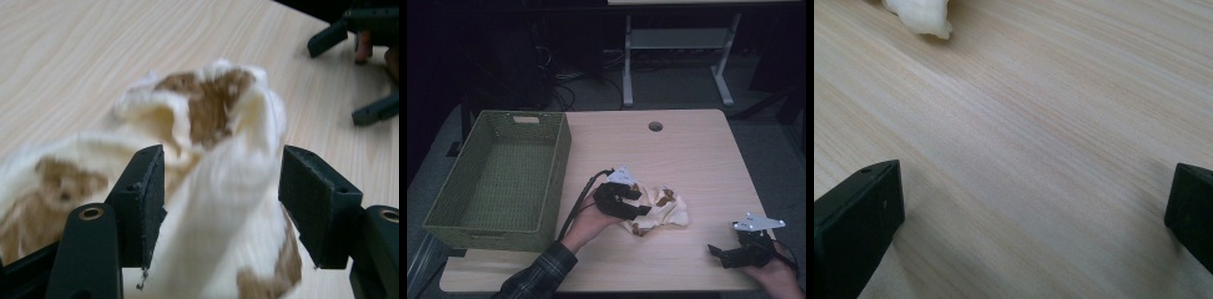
The cloth located at (920, 15) and the point at (1089, 32) are 0.083 m apart.
The distance from the point at (836, 113) to the point at (972, 271) is 0.089 m.
The camera is separated from the cloth located at (920, 15) by 0.121 m.
From the viewpoint of this photo, the point at (836, 113) is 0.116 m away.
From the lens, the point at (972, 271) is about 0.089 m away.
Depth-wise, of the point at (1111, 240) and the point at (1156, 68), the nearer is the point at (1111, 240).
